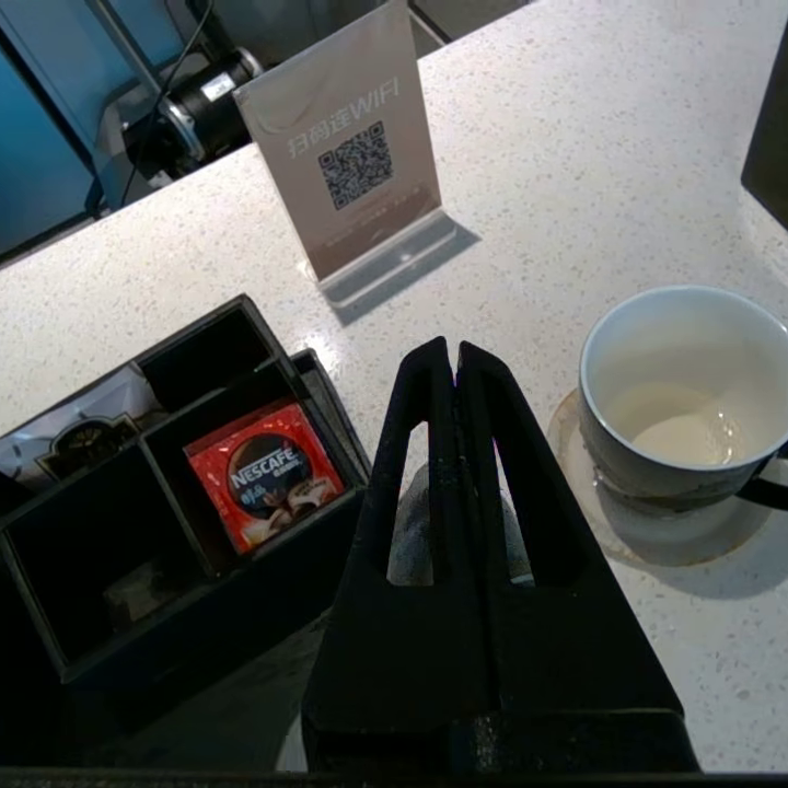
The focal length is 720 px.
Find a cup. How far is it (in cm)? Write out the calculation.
Position in the image: (652, 475)
Edges: (711, 288), (716, 503)
Apparent size = √((716 − 711)² + (503 − 288)²) = 215 px
True size ≈ 9.4 cm
Distance from the camera = focal length × true size ÷ apparent size = 720 × 9.4 ÷ 215 = 31.5 cm
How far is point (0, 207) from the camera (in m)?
1.643
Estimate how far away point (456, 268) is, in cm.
46.4
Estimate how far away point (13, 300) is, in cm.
51.9
